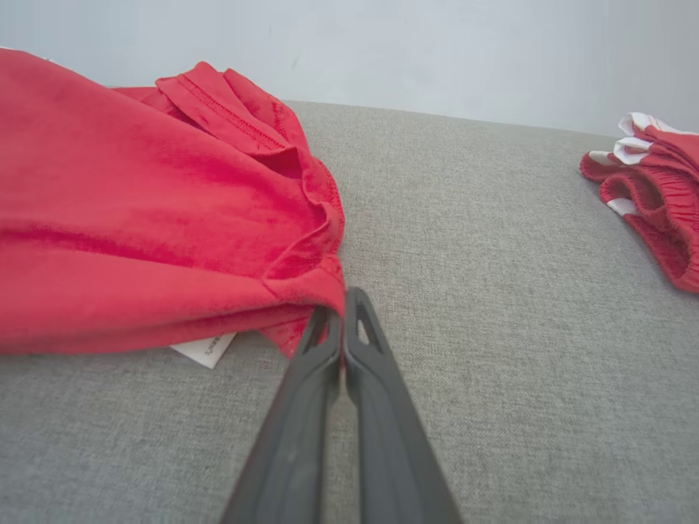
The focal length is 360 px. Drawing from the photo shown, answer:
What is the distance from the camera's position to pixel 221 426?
0.370ft

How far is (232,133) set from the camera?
198mm

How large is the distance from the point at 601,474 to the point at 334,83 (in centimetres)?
54.2

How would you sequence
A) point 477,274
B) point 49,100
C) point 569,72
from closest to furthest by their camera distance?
point 477,274 < point 49,100 < point 569,72

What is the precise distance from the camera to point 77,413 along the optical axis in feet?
0.367

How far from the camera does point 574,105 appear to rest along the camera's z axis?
0.514 m

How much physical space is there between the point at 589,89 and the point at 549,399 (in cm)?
54.4

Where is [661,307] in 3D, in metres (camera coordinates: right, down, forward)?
(0.154, 0.022, 0.166)

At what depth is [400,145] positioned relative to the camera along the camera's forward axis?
279 millimetres

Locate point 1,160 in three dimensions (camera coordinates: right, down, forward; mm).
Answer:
(-172, -51, 175)

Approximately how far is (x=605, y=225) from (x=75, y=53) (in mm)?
697

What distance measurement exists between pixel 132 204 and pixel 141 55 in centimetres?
49.8

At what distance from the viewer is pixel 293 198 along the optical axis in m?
0.166

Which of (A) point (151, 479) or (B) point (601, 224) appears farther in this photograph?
(B) point (601, 224)

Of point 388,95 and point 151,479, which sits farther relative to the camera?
point 388,95

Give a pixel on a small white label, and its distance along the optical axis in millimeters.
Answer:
(204, 349), 131 millimeters

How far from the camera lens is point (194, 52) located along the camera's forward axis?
51.7cm

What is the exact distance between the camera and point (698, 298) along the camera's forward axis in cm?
17.4
